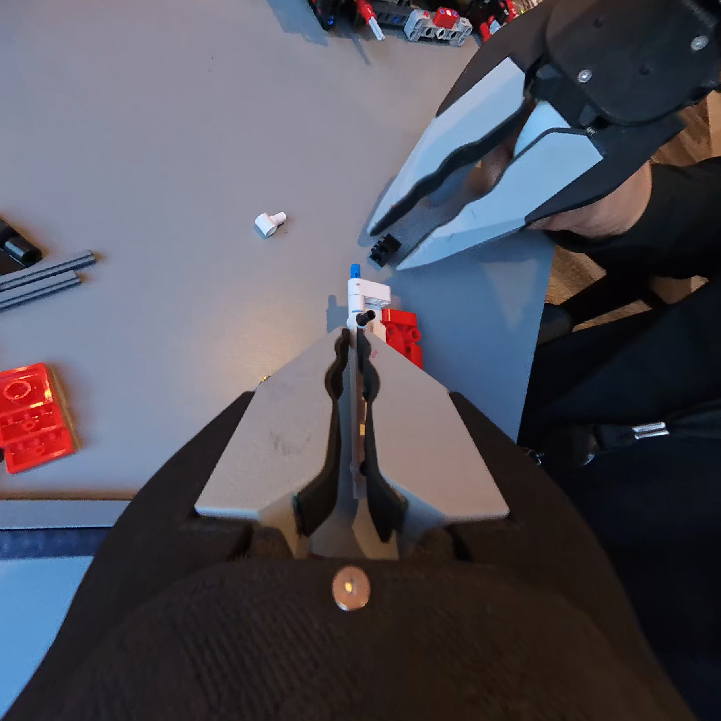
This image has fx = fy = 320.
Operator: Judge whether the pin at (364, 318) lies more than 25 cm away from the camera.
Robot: No
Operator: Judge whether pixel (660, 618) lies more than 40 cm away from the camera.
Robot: No
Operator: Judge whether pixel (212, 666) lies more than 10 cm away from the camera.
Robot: No
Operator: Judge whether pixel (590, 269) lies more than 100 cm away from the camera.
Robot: Yes
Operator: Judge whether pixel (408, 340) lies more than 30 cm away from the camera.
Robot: No
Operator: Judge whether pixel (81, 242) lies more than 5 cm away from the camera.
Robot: Yes
